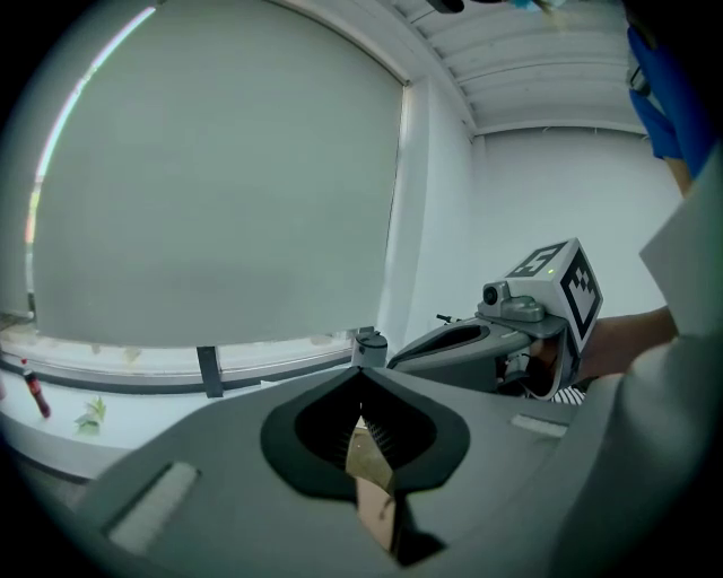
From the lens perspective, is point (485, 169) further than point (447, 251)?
Yes

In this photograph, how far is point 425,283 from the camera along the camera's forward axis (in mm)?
1063

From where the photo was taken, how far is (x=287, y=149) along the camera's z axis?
1.935 ft

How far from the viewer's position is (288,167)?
61.6 cm

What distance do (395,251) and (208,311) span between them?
1026mm

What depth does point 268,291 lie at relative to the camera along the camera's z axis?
0.662 meters

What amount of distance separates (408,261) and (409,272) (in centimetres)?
7.0

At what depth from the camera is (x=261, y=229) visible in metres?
0.604

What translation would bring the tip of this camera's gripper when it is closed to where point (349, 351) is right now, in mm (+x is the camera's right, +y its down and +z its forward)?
(-94, 427, 1070)

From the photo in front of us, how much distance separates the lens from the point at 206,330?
0.507 m

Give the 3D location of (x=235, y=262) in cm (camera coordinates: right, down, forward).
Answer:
(-47.8, -8.7, 55.8)

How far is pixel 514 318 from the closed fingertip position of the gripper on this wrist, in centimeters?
12.1

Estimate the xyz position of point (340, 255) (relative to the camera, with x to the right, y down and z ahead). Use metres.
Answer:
(-0.109, -0.154, 0.873)

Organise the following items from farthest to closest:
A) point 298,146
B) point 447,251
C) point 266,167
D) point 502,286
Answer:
point 447,251
point 298,146
point 266,167
point 502,286

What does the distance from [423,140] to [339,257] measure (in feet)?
3.250

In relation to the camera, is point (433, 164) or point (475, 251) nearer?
point (433, 164)

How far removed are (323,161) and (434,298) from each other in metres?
1.111

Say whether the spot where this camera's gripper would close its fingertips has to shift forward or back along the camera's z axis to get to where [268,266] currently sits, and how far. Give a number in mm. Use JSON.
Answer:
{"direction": "forward", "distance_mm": 538}

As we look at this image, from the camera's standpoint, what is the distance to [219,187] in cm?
46.6

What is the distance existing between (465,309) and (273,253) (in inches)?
75.77

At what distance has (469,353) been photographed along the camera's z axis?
9.7 cm

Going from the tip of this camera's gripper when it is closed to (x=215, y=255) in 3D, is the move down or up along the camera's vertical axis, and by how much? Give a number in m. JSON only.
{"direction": "up", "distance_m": 0.161}

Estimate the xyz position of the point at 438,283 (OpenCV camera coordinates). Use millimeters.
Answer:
(576, -10, 1207)

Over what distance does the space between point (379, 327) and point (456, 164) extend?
1.559 m

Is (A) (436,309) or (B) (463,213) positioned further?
(B) (463,213)

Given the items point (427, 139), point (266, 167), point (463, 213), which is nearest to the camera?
point (266, 167)

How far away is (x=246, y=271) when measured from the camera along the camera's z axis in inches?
23.35
